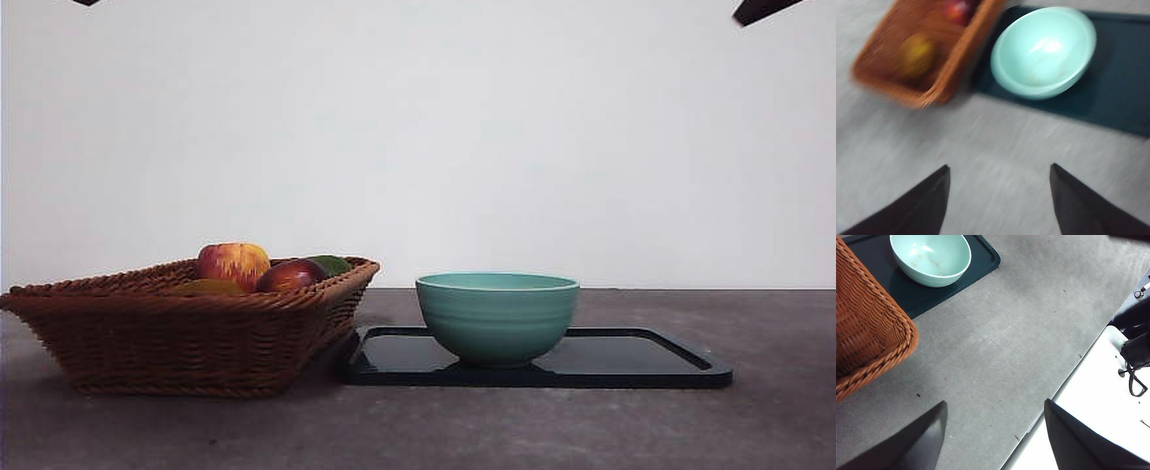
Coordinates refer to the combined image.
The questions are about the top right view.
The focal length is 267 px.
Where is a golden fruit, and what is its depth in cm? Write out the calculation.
Location: (917, 55)
Opposite edges: (898, 74), (932, 40)
Apparent size = √((932 - 898)² + (74 - 40)²) = 48 px
Real size ≈ 8.1 cm
Depth = focal length · real size / apparent size = 267 · 8.1 / 48 = 45.1 cm
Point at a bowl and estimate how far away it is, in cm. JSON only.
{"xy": [1044, 50], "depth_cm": 38.1}
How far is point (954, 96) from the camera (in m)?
0.42
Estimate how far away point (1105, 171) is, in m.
0.30
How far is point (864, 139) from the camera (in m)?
0.45
